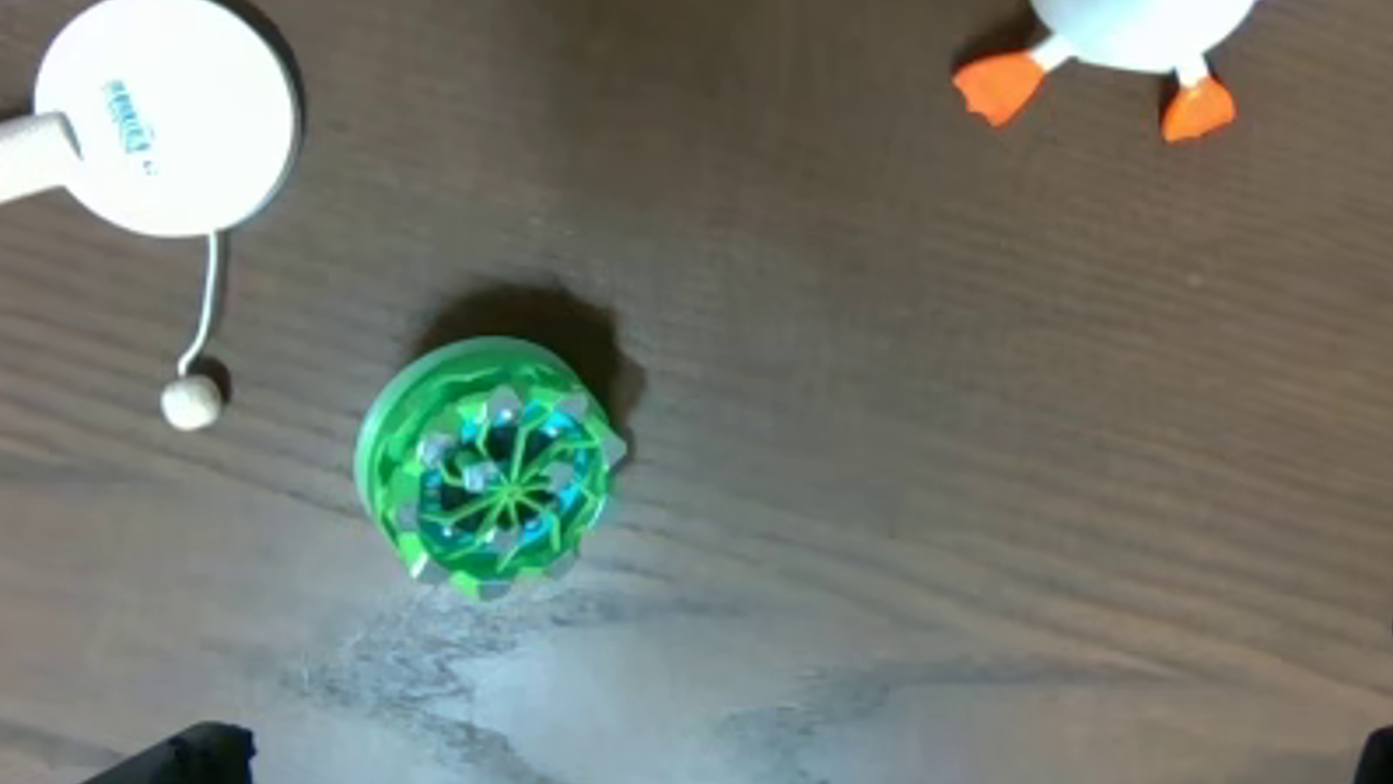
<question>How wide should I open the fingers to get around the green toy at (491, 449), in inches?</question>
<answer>Around 1.9 inches across.</answer>
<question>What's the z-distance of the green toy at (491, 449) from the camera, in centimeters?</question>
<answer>Roughly 22.8 centimeters.</answer>
